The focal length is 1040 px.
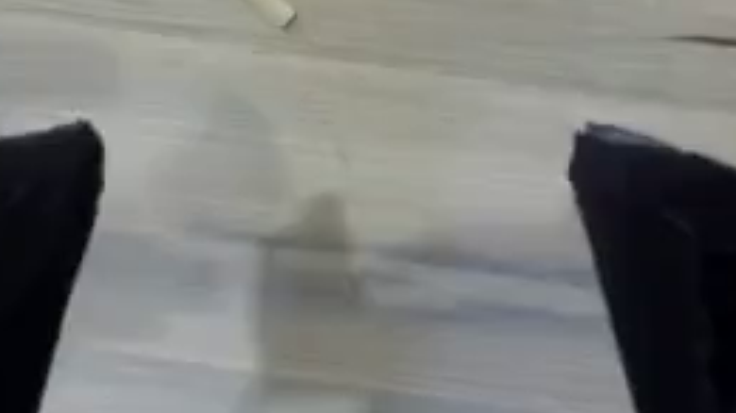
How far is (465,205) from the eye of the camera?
482 millimetres

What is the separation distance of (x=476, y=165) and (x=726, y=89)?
124mm

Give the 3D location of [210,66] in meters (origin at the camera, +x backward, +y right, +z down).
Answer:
(-0.479, -0.074, -0.066)

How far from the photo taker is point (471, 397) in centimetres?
48.1

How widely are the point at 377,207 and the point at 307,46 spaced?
3.24 inches

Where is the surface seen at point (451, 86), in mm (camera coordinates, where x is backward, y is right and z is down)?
(-484, 39, -57)

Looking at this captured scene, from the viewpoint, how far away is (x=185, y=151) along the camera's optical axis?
477 mm

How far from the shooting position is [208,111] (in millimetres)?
478

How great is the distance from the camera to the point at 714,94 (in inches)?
19.30

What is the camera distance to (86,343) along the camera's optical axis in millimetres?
474

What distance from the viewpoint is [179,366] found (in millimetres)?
475

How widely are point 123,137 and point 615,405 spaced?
0.255 meters

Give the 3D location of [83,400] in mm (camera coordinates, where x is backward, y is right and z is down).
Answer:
(-473, -127, 86)

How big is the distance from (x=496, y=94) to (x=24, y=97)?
22.1 cm

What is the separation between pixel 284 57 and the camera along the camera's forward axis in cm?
48.0

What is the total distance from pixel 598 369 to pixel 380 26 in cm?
18.5

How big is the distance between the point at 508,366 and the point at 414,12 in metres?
0.168

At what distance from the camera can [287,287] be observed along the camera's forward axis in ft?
1.568
